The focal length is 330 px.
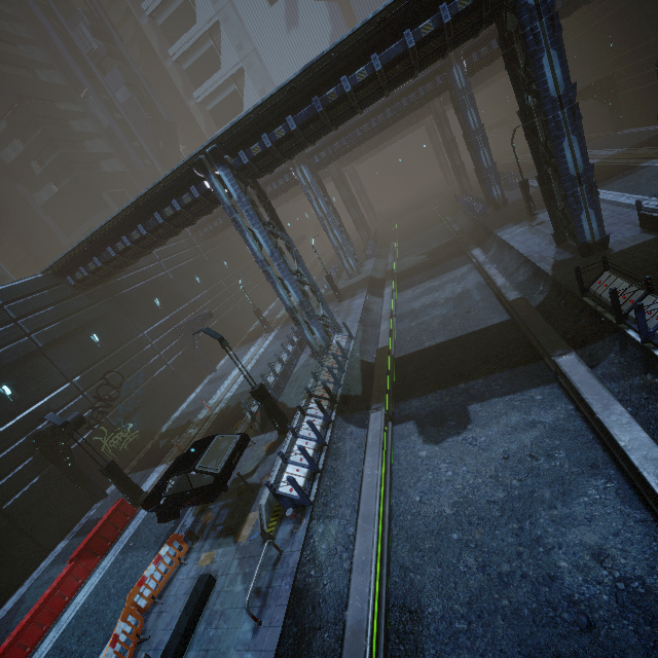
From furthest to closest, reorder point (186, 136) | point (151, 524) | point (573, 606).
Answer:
point (186, 136) > point (151, 524) > point (573, 606)

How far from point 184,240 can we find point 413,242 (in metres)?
24.6

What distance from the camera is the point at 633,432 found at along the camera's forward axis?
25.1 feet

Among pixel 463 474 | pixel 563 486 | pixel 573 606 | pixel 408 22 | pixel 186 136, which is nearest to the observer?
pixel 573 606

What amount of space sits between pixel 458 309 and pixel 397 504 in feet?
39.1

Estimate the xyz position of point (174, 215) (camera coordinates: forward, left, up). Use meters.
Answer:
(17.36, 8.16, 5.99)

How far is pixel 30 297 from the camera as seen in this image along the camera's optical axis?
18.5m

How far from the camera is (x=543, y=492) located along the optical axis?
8.19 meters

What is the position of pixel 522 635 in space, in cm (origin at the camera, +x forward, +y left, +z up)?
(622, -367, -580)

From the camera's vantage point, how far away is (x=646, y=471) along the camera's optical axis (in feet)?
22.5

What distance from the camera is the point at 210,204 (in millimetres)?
16953

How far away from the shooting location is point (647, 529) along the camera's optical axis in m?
6.64

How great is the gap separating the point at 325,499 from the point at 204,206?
15.0 metres

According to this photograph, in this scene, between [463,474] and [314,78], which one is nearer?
[463,474]

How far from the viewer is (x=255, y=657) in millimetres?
7164

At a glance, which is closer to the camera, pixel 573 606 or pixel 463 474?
pixel 573 606

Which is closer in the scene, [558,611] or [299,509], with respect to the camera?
[558,611]

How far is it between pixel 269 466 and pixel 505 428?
8539 millimetres

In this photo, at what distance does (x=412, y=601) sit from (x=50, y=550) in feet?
58.4

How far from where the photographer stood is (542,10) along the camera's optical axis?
1123cm

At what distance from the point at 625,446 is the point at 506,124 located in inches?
2545

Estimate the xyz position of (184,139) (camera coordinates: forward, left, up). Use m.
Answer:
(67.31, 29.55, 38.81)

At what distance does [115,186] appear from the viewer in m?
46.4
